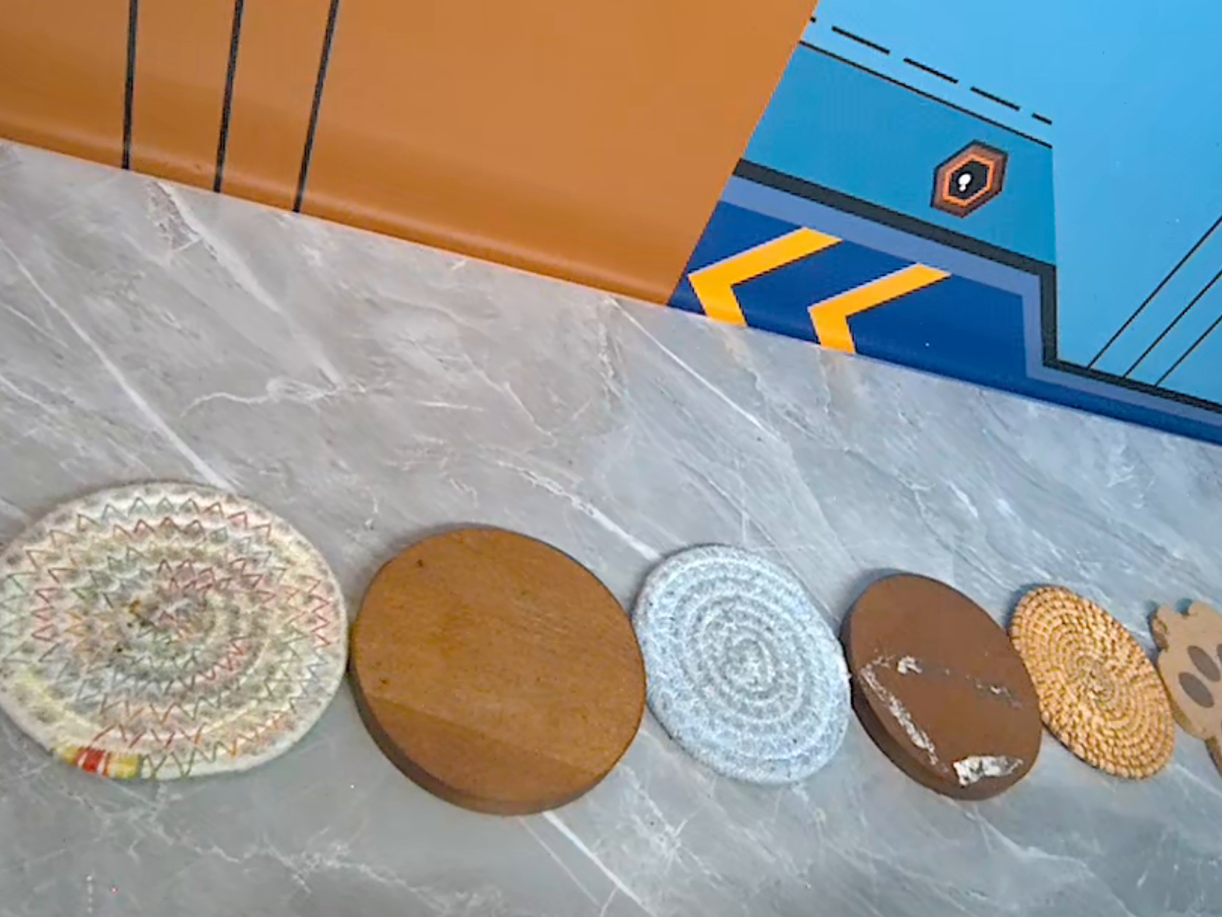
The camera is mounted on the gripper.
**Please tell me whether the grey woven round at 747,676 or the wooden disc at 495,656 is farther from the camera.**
The grey woven round

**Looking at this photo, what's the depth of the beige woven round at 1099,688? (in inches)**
21.2 in

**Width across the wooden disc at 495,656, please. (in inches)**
4.3 in

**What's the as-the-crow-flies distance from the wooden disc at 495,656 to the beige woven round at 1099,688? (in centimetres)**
32.8 cm

